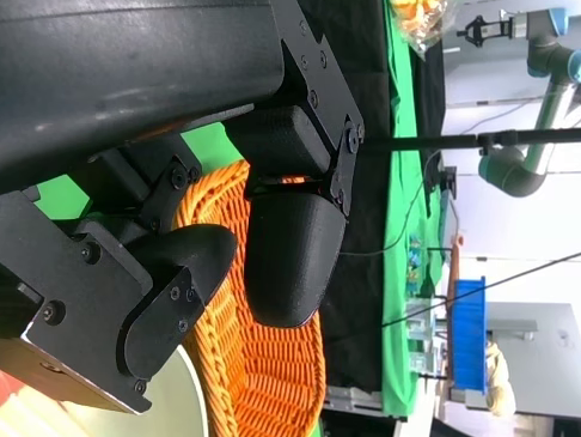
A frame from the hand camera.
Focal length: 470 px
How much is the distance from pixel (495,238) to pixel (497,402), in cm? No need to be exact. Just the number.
112

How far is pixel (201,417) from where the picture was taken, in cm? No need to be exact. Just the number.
29

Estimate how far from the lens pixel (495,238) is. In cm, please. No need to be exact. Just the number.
209

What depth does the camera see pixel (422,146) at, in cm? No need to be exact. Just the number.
84

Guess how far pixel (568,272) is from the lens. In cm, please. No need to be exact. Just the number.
204

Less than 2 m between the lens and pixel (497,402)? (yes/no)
Yes.

